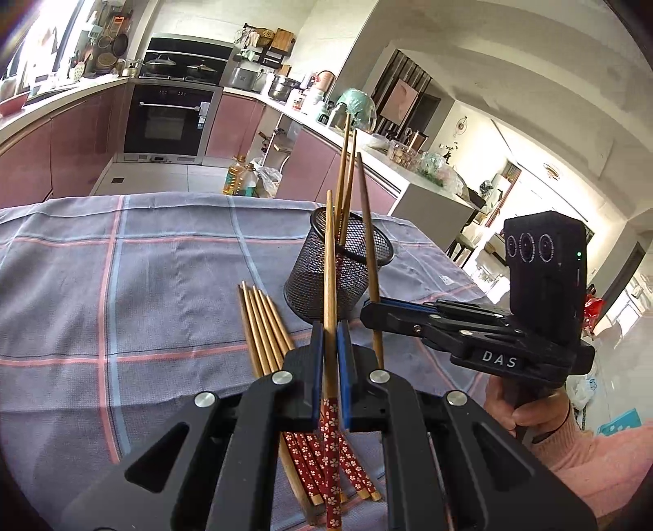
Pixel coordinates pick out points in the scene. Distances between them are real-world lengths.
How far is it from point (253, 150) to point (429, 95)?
338.1cm

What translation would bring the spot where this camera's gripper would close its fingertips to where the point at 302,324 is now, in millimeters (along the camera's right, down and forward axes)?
(-27, 28, 125)

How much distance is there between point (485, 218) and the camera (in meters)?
5.75

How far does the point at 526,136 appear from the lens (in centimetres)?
278.6

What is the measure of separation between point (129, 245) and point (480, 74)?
383.3 centimetres

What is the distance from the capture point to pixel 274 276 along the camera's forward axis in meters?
0.29

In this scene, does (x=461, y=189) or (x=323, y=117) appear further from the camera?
(x=323, y=117)

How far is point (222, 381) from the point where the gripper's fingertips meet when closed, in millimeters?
109

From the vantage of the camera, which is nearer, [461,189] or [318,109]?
[461,189]

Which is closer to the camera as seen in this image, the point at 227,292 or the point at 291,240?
the point at 227,292

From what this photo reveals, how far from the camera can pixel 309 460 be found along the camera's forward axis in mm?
143

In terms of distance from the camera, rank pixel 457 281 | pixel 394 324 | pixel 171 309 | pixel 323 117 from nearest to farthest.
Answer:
pixel 394 324
pixel 171 309
pixel 457 281
pixel 323 117

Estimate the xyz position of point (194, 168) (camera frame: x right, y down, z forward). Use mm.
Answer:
(-1243, -891, 1981)

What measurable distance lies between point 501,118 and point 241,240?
15.580 feet

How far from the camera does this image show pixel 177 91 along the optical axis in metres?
1.45

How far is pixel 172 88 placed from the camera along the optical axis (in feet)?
4.58

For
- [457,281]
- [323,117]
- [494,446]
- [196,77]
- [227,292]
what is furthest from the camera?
[196,77]

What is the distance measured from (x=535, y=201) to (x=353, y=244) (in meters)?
7.31

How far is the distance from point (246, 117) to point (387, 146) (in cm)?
155.8

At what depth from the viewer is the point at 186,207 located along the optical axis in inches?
11.85

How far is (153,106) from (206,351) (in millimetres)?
2319

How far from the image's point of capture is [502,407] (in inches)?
5.32

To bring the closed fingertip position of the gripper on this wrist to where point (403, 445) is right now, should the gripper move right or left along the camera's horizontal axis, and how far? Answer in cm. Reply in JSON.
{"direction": "right", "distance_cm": 1.9}

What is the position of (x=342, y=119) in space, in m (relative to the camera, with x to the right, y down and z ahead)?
(0.082, -0.844, 1.288)

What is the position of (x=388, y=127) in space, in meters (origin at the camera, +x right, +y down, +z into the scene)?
(0.935, -2.125, 3.424)

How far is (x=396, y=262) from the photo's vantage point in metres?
0.44

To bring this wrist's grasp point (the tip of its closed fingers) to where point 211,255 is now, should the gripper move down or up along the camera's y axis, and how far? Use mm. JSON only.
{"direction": "up", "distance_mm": 46}
